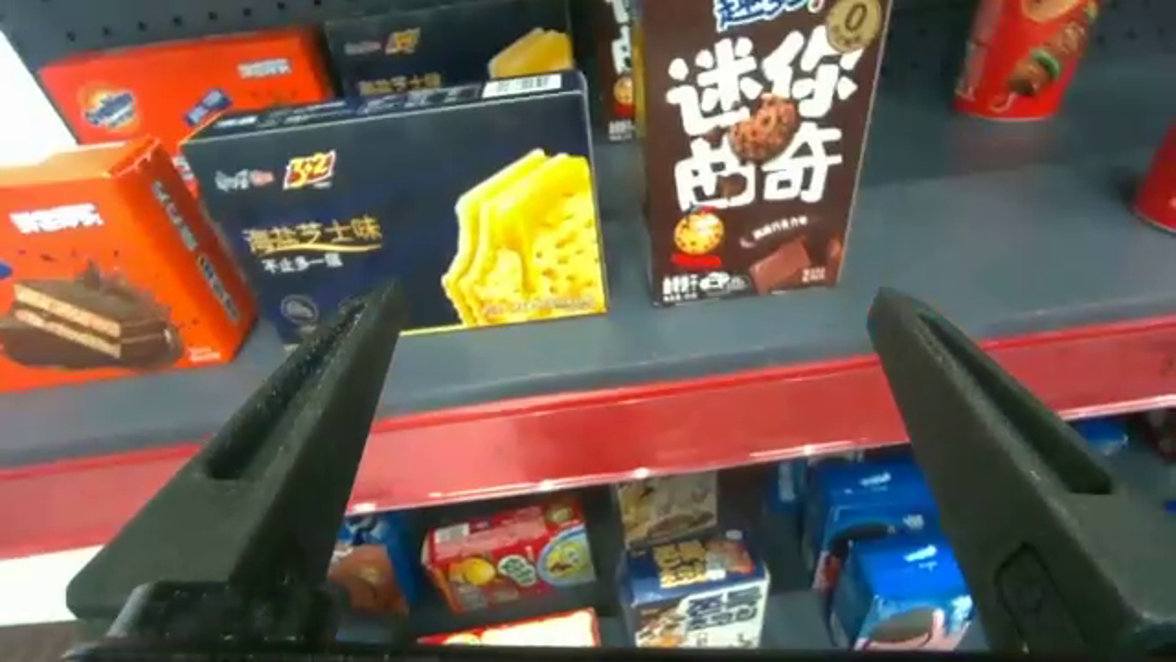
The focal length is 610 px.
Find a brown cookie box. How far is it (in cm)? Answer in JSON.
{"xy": [757, 70], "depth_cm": 22.4}
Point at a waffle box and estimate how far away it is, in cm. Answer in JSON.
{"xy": [423, 186], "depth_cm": 24.6}
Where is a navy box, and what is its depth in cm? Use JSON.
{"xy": [418, 46], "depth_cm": 40.5}
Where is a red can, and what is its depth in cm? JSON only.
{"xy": [1031, 34], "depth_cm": 38.2}
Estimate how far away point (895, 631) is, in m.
0.494
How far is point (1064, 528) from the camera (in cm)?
7.2
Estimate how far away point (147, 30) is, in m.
0.418
